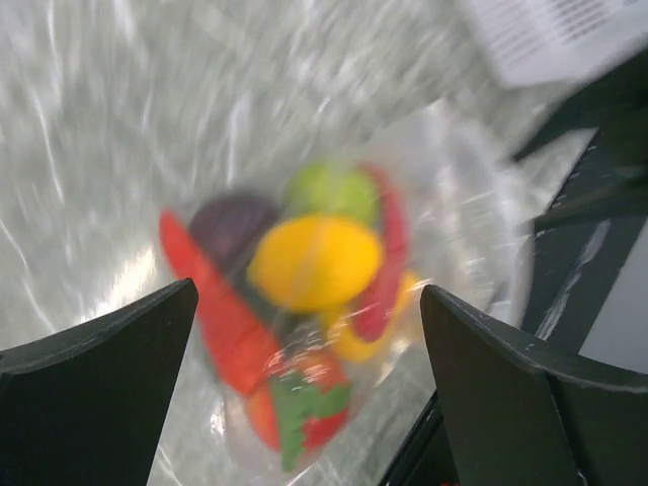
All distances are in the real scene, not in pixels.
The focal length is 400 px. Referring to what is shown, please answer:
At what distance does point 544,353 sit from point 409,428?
0.334m

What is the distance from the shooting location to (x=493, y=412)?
0.087 metres

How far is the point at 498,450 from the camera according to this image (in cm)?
8.4

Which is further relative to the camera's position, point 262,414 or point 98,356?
point 262,414

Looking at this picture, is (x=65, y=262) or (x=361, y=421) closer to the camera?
(x=65, y=262)

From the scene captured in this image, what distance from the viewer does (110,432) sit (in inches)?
3.66

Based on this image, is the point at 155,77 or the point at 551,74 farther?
the point at 551,74

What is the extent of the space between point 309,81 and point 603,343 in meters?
0.426

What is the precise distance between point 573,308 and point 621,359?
0.092 metres

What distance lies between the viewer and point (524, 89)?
0.422 metres

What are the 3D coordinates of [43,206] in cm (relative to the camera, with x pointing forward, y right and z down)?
(29.8, -21.3, -3.0)

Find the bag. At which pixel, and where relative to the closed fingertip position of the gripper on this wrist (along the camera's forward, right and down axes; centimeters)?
(456, 183), offset (24.8, 14.0, -8.0)

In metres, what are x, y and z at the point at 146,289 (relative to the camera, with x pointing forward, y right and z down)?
(0.317, -0.142, 0.035)

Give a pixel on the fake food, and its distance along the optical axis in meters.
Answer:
(313, 258), 0.259 meters

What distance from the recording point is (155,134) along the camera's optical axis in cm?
32.1

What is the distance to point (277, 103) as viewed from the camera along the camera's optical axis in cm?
34.9

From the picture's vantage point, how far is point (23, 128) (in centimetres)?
29.6

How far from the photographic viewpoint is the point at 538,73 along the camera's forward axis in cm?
41.6

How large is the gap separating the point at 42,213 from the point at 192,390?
0.594 ft
